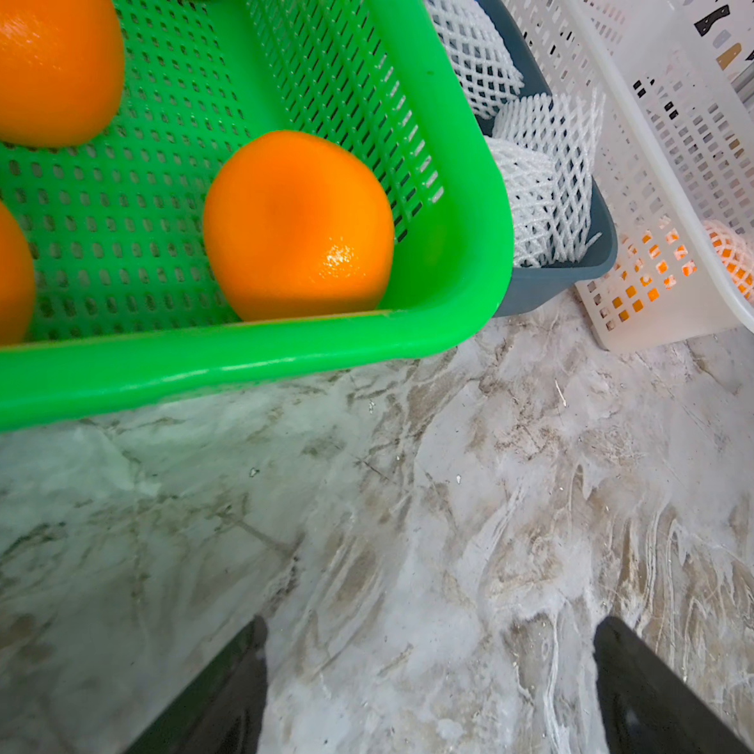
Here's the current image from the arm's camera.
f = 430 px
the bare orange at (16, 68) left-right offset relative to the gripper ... 130 millimeters left
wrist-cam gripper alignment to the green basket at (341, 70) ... 40 millimeters left, 124 millimeters up
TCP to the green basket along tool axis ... 173 millimeters
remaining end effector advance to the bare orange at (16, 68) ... 104 millimeters
